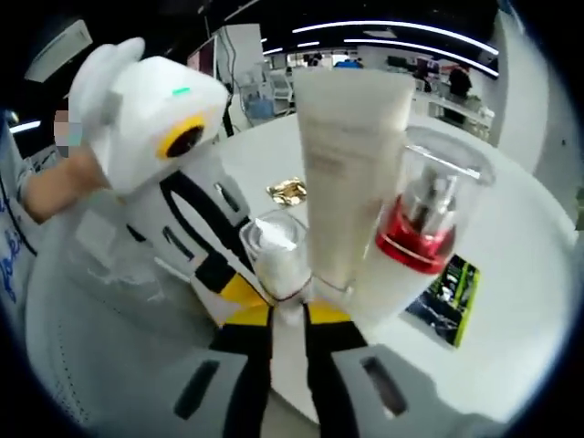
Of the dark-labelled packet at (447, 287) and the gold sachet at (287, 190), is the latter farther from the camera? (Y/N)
Y

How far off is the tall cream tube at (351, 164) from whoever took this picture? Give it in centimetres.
About 8 cm from the camera.

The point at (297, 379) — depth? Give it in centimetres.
Around 12 cm.

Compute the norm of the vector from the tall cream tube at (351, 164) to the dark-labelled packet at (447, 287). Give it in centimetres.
That's roughly 20 cm.

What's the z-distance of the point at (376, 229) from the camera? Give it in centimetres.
Estimated at 8 cm.

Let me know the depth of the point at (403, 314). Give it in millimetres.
Roughly 148 mm from the viewpoint.

